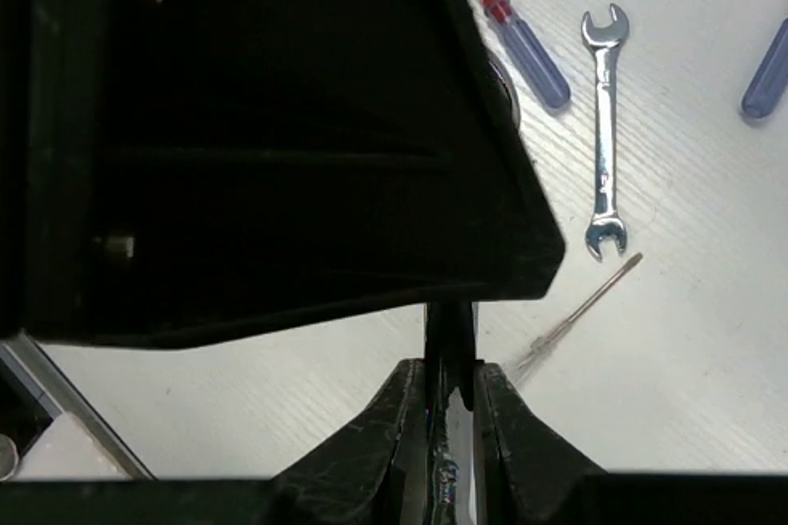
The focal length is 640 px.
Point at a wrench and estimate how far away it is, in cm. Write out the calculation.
Position in the image: (605, 40)
Opposite edges: (605, 28), (605, 236)
Apparent size = 236 − 28 = 208 px
True size ≈ 11.2 cm
Distance = focal length × true size ÷ apparent size = 640 × 11.2 ÷ 208 = 34.5 cm
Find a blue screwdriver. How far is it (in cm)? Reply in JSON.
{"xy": [787, 48], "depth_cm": 30.9}
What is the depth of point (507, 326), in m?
0.332
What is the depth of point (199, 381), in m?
0.365
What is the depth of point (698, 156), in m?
0.321
